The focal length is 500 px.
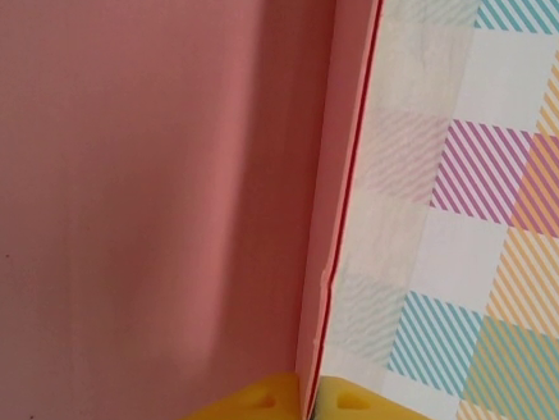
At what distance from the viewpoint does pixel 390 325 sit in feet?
1.598

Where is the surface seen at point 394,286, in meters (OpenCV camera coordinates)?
(0.108, 0.071, 0.465)

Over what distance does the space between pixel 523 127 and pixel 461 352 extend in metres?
0.223

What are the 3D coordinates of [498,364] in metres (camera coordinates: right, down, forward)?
(0.208, 0.146, 0.466)

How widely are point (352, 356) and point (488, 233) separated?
17.9 cm

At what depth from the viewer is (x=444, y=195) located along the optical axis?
489 millimetres

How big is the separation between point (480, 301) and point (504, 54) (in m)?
0.234

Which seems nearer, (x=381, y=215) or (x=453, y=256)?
(x=381, y=215)

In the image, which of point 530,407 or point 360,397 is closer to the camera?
point 360,397

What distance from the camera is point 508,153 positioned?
45.9 centimetres

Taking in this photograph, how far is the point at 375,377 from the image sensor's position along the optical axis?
0.488 meters

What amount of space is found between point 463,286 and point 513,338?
65mm

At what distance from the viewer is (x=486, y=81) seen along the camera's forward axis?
46.8 cm

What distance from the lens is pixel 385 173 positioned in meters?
0.367

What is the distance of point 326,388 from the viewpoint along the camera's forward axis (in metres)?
0.083

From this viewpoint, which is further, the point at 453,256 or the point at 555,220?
the point at 453,256

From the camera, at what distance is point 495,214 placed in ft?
1.526

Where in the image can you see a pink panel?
[113, 163]
